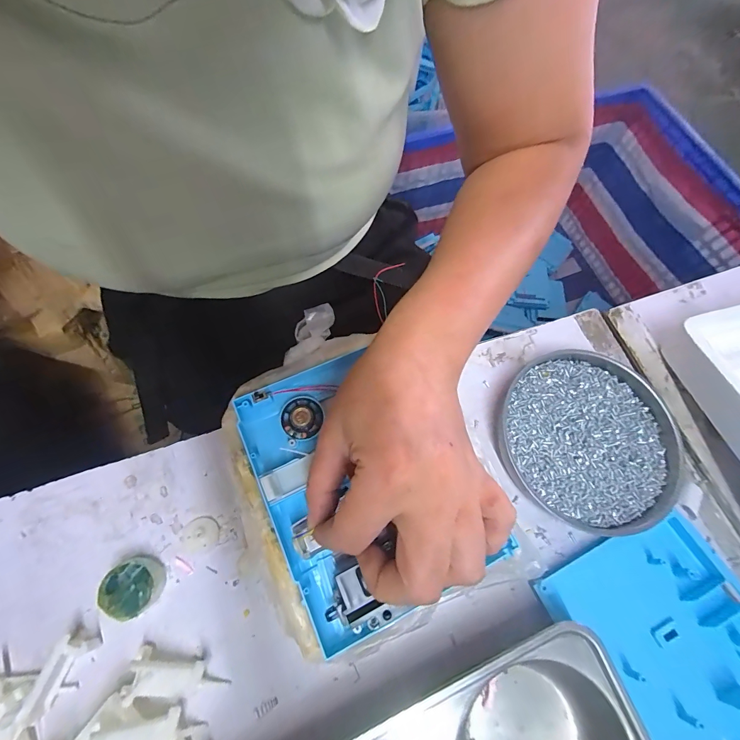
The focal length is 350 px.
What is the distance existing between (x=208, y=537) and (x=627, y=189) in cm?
124.6

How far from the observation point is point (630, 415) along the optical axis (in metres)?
0.287

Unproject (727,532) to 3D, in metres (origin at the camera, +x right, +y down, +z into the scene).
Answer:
(0.273, 0.124, 0.271)

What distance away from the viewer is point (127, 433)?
2.647ft

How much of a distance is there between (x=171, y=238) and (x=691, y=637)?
1.369ft

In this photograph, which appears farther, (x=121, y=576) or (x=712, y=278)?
(x=712, y=278)

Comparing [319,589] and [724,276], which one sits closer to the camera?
[319,589]

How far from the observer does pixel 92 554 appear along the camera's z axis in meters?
0.241

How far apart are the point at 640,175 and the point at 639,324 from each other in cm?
88.4

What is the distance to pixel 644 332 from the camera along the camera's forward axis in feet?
1.051

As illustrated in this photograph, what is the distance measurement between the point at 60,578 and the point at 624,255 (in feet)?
4.323

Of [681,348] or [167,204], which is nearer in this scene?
[167,204]

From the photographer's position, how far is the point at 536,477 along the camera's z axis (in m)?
0.264

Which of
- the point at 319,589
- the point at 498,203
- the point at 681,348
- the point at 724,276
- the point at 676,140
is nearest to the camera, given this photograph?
the point at 319,589

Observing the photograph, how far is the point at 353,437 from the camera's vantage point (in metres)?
0.168

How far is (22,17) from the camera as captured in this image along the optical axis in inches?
4.91

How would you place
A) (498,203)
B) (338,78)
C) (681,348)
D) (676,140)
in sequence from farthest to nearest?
(676,140)
(681,348)
(498,203)
(338,78)

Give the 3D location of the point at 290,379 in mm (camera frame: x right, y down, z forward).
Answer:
(-57, 7, 253)

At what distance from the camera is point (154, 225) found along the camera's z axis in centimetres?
19.7

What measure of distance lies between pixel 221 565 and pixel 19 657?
12.6cm

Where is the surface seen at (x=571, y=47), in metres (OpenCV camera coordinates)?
(0.123, -0.197, 0.217)

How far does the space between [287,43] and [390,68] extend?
0.057 m

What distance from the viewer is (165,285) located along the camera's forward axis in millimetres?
238
